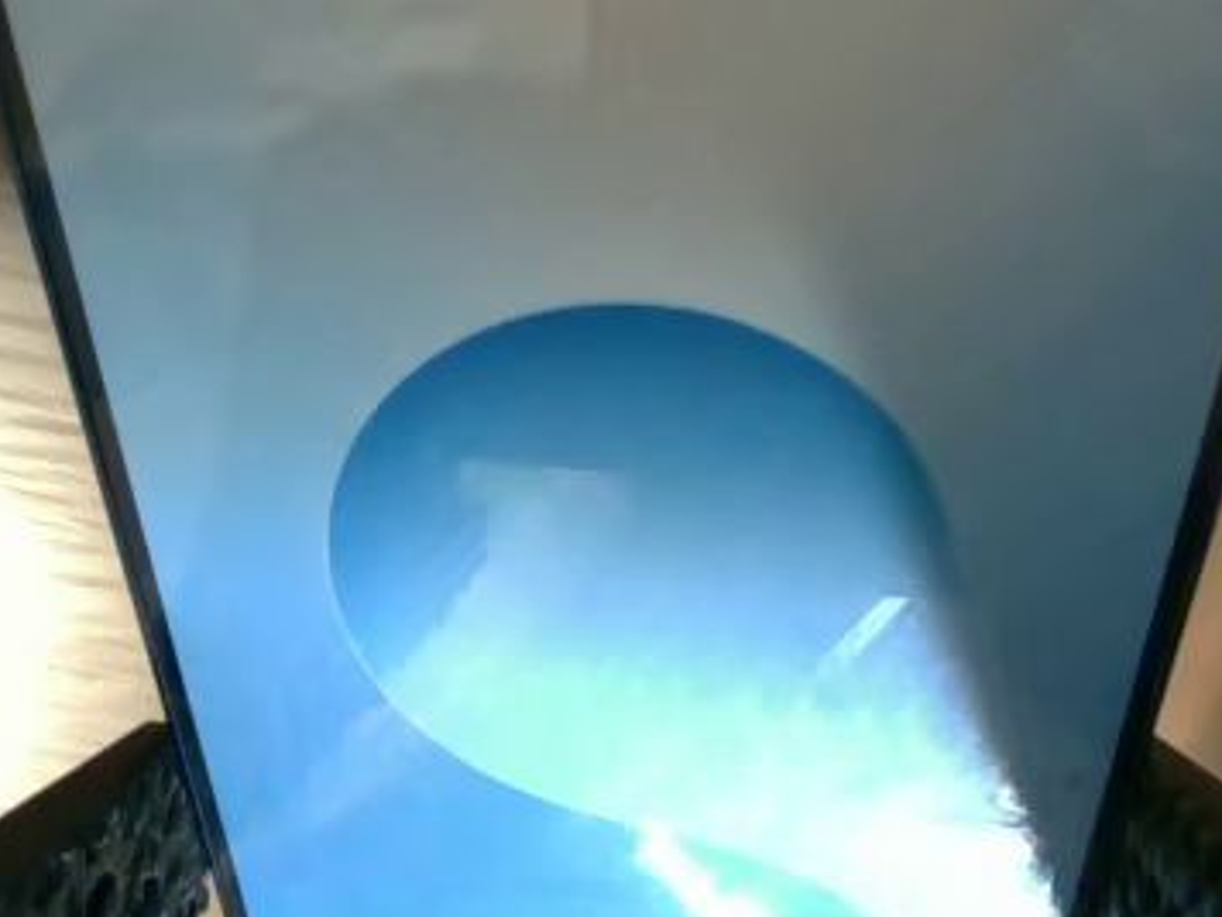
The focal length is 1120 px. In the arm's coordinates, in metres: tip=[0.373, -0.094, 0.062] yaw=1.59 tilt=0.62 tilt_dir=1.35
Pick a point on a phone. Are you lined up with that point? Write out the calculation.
Phone: at (664, 159)
Spot straight below the gripper: (649, 791)
Offset right in the image ≈ 0.002 m
Offset up in the image ≈ 0.056 m
Image right, in the arm's axes = (cos(yaw), sin(yaw)) = (cos(1.59), sin(1.59)) = (-0.019, 1.000)
Image up, in the arm's axes = (-sin(yaw), cos(yaw)) = (-1.000, -0.019)
Move = offset right × image right + offset up × image up = 0.002 × (-0.019, 1.000) + 0.056 × (-1.000, -0.019) = (-0.056, 0.001) m
New position = tip + move = (0.373, -0.094) + (-0.056, 0.001) = (0.317, -0.093) m
Distance to move = √((-0.056)² + 0.001²) = 0.056 m
Lined up (within 0.02 m)? 0.056 ≥ 0.02, so no
